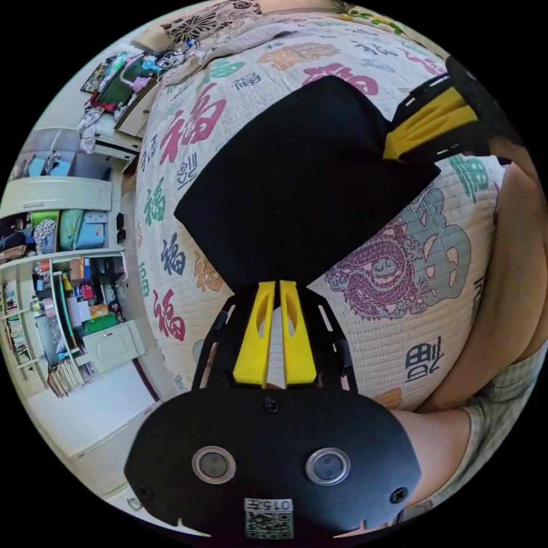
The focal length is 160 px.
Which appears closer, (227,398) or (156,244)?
(227,398)

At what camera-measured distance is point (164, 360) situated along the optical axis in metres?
0.344

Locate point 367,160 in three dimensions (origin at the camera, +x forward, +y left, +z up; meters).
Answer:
(0.128, -0.101, 0.130)

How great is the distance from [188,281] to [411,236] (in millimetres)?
336

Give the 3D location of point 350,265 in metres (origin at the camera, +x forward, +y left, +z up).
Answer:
(0.166, -0.083, 0.016)

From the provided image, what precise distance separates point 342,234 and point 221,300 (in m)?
0.190

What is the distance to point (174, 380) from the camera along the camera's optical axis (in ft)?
1.124

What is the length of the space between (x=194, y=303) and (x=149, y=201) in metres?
0.295

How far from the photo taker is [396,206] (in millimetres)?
132

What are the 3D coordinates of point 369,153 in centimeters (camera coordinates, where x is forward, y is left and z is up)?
(12.6, -10.4, 13.9)

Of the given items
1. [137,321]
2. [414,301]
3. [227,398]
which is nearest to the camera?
[227,398]

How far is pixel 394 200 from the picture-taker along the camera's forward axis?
13.1cm

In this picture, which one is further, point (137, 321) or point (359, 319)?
point (137, 321)

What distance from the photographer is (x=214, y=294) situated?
24.0 cm

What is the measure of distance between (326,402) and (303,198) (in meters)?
0.181

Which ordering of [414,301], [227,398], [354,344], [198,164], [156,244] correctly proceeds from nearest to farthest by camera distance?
[227,398] → [414,301] → [354,344] → [198,164] → [156,244]

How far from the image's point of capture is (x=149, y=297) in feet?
1.083

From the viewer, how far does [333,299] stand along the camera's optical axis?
17.7cm

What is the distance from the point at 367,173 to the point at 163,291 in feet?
1.344

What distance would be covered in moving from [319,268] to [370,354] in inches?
5.12

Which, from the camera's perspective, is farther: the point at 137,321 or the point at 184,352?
the point at 137,321

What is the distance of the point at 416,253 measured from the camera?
0.133 metres

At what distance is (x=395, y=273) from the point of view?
147 mm
